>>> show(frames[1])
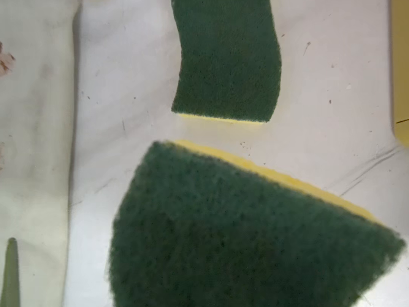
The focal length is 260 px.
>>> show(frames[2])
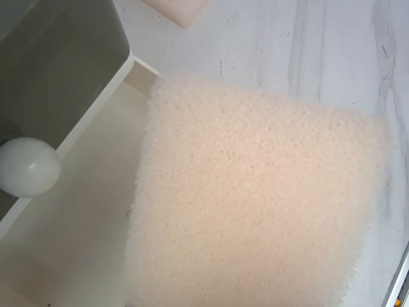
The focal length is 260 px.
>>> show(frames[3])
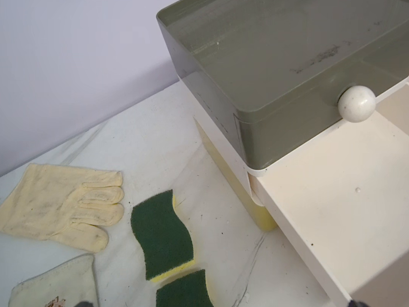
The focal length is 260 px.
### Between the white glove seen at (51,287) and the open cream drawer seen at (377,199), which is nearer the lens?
The open cream drawer

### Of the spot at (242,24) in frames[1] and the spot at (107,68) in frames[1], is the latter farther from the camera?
Yes

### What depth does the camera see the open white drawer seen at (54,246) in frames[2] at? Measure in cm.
21.9 cm

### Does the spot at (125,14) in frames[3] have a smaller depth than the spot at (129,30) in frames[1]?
No

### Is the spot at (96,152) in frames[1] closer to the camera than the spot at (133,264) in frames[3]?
Yes

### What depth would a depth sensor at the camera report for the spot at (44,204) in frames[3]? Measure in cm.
47.7 cm

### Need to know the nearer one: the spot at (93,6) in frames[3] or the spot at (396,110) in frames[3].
The spot at (396,110) in frames[3]

